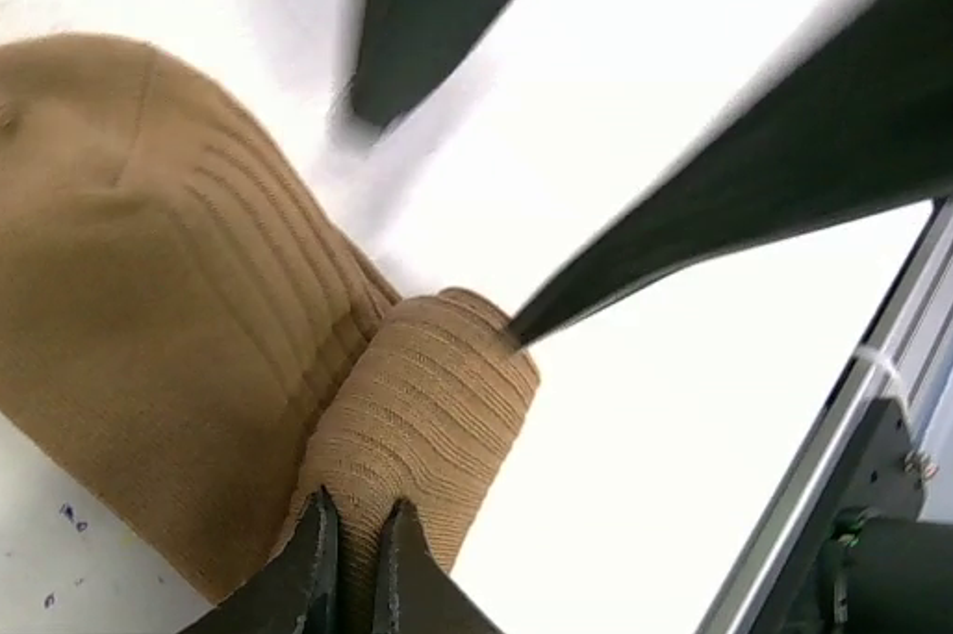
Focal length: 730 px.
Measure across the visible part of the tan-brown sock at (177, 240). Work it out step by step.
Physical size ≈ 7.5 cm
Edge pixels: (11, 420), (270, 140)
Size in the image = √((270 - 11)² + (420 - 140)²) = 381 px
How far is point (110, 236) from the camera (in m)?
0.13
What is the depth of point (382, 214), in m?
0.18
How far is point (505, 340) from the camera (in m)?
0.15
